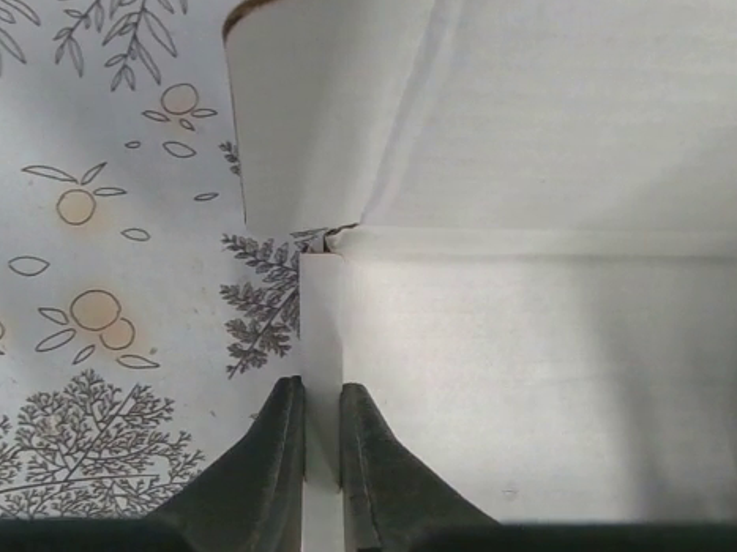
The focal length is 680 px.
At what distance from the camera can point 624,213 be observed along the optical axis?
0.141 meters

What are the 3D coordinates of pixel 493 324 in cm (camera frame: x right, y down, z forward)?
(3.0, 1.2, 16.4)

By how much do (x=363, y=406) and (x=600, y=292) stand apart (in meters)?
0.074

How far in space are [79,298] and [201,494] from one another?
8.8 cm

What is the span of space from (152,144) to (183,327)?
43 mm

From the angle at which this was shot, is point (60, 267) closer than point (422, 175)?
No

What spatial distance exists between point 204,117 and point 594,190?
8.5cm

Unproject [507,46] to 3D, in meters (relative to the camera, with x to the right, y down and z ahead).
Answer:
(0.017, -0.028, 0.084)

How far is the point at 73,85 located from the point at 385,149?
0.081m

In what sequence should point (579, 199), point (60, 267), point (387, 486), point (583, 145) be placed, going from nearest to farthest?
1. point (387, 486)
2. point (583, 145)
3. point (579, 199)
4. point (60, 267)

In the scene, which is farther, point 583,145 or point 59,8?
point 59,8

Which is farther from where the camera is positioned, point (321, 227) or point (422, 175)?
point (321, 227)

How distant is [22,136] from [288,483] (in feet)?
0.330

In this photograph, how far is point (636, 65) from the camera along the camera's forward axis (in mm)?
89

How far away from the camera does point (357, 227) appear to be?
14.5 cm

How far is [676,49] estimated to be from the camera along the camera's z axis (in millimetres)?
86

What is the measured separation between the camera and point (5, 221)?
15.0 cm

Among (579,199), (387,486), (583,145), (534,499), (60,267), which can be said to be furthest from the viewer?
(534,499)

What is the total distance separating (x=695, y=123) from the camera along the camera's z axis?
0.104m

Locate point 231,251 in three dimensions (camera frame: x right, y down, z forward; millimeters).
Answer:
(-32, -6, 158)

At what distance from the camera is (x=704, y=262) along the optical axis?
6.75 inches

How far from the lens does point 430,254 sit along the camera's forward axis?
0.517 ft

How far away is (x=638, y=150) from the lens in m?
0.112
